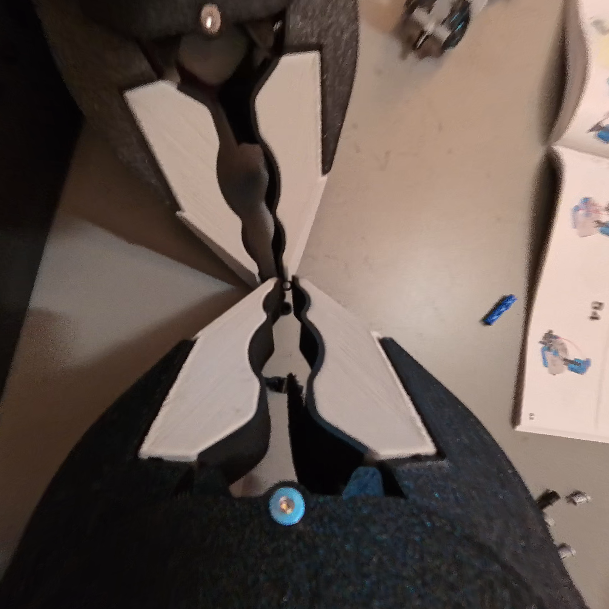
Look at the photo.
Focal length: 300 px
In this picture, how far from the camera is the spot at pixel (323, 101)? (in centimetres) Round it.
Around 11cm.

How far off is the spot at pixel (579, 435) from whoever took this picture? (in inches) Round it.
About 8in.

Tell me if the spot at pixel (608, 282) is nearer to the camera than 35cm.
yes

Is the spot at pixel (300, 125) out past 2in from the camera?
yes

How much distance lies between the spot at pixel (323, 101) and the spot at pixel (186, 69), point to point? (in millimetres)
That's roughly 53mm.

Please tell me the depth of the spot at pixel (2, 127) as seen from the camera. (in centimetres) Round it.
Estimated at 14cm.

